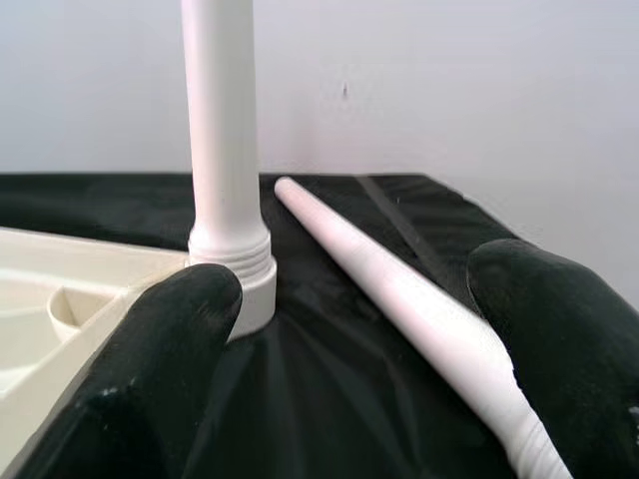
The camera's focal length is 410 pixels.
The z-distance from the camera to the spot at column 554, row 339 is seven centimetres.
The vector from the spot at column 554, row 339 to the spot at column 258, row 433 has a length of sixteen centimetres.
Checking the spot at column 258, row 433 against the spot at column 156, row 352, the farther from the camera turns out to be the spot at column 258, row 433.
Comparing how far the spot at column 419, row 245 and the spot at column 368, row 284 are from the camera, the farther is the spot at column 419, row 245.
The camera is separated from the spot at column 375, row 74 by fifty-nine centimetres.
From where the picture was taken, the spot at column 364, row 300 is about thirty-one centimetres away.
